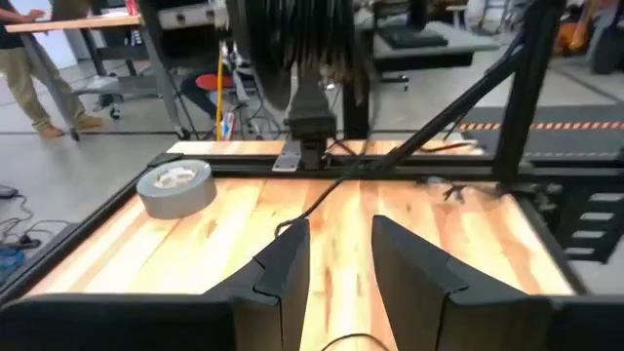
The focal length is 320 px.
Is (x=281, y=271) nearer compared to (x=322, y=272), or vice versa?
(x=281, y=271)

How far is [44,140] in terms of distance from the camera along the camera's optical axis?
286.1cm

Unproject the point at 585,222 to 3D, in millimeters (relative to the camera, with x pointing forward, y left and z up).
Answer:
(591, -514, -84)

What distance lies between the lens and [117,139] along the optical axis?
2794 millimetres

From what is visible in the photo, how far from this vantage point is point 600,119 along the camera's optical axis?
8.322 ft

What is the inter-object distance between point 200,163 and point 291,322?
2.010ft

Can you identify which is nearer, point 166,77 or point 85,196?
point 85,196

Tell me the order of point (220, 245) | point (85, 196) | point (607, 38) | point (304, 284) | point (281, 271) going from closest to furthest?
1. point (281, 271)
2. point (304, 284)
3. point (220, 245)
4. point (85, 196)
5. point (607, 38)

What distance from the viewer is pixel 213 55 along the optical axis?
222mm

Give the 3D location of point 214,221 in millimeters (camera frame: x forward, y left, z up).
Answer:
(552, 174, -76)

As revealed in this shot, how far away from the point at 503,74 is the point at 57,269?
2.487ft

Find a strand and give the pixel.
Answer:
(325, 194)

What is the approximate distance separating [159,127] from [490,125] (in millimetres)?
2944

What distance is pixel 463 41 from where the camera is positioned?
92.0 centimetres

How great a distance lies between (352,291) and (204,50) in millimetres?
329

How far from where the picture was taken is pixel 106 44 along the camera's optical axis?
3.095 m

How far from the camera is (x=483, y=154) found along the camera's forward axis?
0.679 m

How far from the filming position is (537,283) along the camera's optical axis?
399 millimetres

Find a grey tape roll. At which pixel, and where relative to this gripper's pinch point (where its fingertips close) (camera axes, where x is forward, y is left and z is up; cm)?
(175, 185), offset (46.5, 26.3, 0.6)
